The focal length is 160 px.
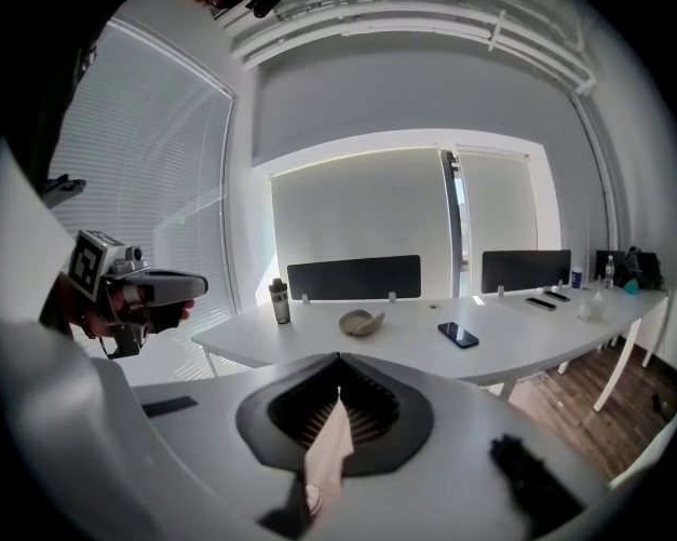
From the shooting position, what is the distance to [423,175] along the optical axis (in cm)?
95.0

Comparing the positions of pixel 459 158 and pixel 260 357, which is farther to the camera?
pixel 459 158

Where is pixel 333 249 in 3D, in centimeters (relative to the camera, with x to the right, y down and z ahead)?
(-3.8, -14.6, 114.9)

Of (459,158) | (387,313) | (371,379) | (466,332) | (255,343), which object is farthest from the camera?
(459,158)

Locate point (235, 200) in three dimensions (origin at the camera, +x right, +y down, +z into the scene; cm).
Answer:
(-68.6, -47.0, 94.4)

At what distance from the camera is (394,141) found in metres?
0.915

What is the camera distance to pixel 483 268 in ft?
2.377

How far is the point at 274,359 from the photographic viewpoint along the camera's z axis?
18.48 inches

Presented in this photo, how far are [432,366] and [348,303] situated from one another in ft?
2.017

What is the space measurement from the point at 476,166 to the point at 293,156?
1355mm

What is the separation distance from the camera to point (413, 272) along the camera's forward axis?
2.738 feet

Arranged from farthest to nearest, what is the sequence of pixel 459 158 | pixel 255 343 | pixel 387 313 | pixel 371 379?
pixel 459 158 > pixel 387 313 > pixel 255 343 > pixel 371 379

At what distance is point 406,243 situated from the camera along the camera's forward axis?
3.366 ft

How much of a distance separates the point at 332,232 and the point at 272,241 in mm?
528

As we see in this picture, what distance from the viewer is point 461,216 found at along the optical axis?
3.220 feet

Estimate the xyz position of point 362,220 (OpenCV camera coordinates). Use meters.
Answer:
(0.162, -0.340, 1.082)

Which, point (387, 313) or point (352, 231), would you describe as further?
point (352, 231)

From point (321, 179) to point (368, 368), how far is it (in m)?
1.279

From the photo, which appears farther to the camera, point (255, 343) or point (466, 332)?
point (255, 343)

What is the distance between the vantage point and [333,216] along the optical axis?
112.8 centimetres

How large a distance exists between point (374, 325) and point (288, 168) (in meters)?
1.298

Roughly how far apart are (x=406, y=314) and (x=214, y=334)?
0.911 m

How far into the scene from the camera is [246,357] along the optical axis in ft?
1.575
